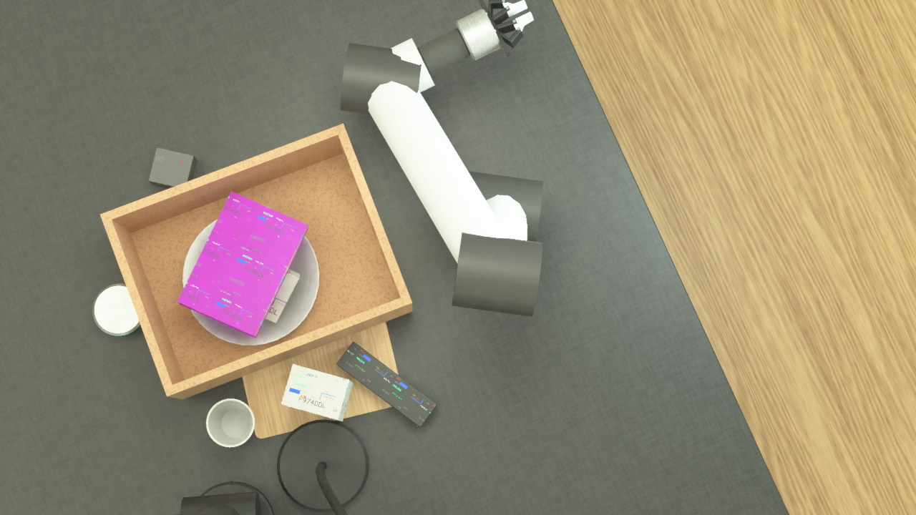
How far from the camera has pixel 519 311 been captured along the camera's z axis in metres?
2.282

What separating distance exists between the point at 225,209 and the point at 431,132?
0.387 metres

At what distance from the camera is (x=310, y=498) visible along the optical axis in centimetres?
261.1

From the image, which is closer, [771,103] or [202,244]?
[202,244]

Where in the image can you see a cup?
(230, 423)

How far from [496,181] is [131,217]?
0.576 meters

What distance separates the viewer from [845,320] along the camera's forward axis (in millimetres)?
3602

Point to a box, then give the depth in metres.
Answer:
(317, 393), 2.487 metres

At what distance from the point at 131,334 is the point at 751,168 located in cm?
158.0

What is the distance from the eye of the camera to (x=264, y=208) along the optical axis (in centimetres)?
257.1

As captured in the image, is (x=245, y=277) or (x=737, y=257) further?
(x=737, y=257)

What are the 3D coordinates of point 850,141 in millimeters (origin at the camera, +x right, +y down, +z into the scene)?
(881, -261, 3647)

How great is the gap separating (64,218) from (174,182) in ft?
0.652

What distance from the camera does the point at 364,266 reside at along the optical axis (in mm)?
2673

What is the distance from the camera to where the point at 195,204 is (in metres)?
2.642

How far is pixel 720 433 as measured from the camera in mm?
2660

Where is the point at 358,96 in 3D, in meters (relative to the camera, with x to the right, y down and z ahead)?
(-0.151, -0.244, 2.456)

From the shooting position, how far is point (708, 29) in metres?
3.668

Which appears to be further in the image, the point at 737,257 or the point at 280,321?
the point at 737,257
